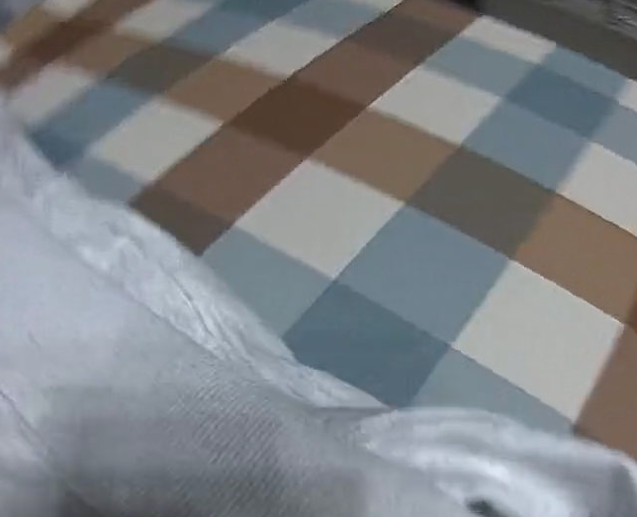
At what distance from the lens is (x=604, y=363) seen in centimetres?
24.4

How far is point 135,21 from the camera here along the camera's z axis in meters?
0.46

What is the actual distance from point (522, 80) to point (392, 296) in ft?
0.69

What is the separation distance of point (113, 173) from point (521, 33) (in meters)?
0.31

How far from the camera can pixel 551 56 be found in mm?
409

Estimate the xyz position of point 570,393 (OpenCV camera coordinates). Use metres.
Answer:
(0.105, 0.052, 0.235)

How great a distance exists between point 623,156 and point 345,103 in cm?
16.9

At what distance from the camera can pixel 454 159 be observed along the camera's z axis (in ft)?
1.08

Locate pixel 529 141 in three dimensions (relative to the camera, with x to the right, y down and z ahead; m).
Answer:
(0.121, -0.072, 0.341)

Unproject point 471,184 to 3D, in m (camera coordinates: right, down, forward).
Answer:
(0.079, -0.041, 0.315)

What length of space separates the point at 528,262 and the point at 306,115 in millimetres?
156

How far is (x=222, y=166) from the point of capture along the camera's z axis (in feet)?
1.08

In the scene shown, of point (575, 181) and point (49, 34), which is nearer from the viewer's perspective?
point (575, 181)

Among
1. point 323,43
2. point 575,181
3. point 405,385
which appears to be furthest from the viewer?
point 323,43

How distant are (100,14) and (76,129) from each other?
18.0 cm

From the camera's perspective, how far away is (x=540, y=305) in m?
0.26

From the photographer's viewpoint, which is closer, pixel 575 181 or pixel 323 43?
pixel 575 181

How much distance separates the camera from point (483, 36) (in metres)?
0.42

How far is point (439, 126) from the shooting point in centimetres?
34.9

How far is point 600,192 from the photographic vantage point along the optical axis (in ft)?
1.03

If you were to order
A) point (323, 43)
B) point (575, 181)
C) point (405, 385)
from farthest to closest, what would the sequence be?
point (323, 43) > point (575, 181) > point (405, 385)

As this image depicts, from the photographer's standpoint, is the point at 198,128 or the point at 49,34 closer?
the point at 198,128

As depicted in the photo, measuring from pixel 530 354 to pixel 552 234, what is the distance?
7.4 centimetres
